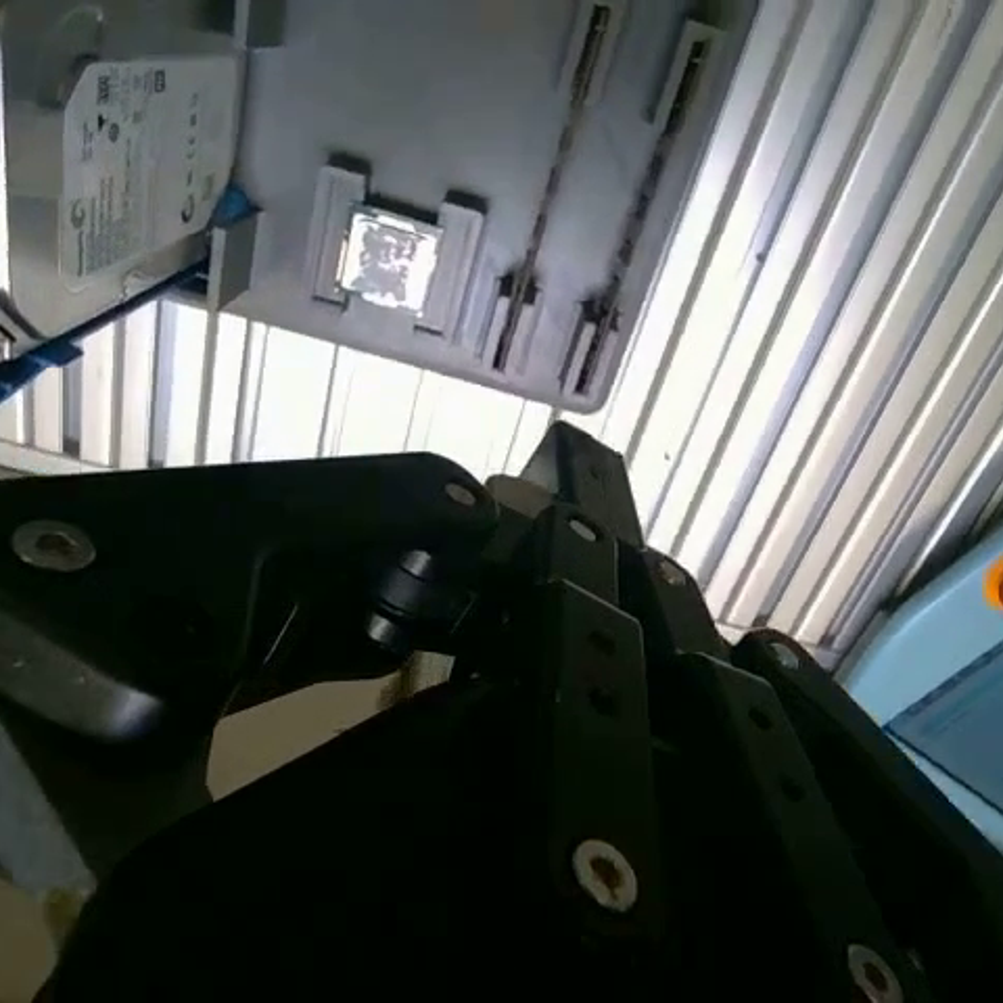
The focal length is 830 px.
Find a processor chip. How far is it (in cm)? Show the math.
Position in the image: (387, 262)
Endpoints: (343, 248), (433, 272)
Span in pixels = sqrt((433 - 343)^2 + (272 - 248)^2) = 93 px
Actual span ≈ 3.7 cm
Depth = focal length * actual span / span in pixels = 830 * 3.7 / 93 = 33.0 cm
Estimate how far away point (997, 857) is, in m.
0.088
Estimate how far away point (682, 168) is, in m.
0.317
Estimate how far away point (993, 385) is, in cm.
37.0
